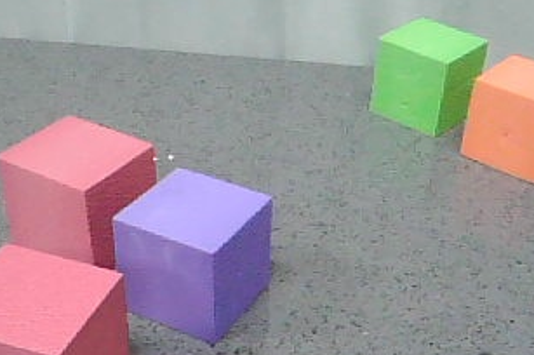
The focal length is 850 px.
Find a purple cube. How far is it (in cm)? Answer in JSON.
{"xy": [193, 235], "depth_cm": 42.0}
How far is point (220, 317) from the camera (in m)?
0.44
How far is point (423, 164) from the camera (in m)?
0.61
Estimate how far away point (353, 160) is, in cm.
60.8
